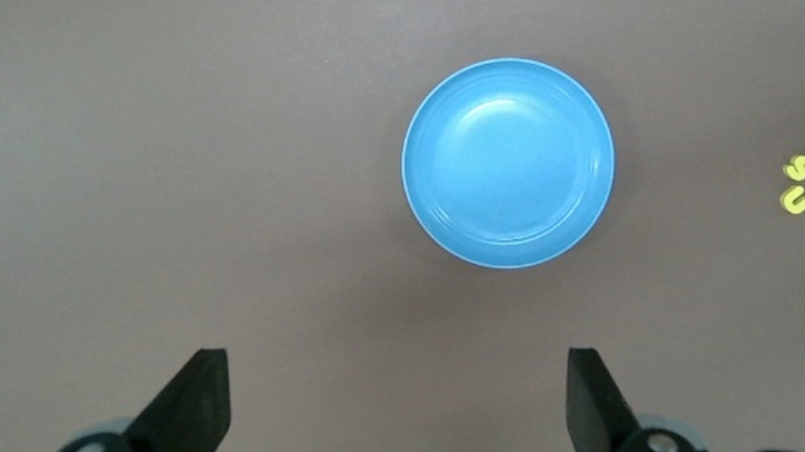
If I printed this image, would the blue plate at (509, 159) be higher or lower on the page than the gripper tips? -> Higher.
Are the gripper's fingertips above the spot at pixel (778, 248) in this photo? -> No.
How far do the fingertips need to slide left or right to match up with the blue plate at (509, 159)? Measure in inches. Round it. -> 3 inches right.
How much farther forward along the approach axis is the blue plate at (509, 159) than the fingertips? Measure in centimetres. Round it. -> 39 centimetres.
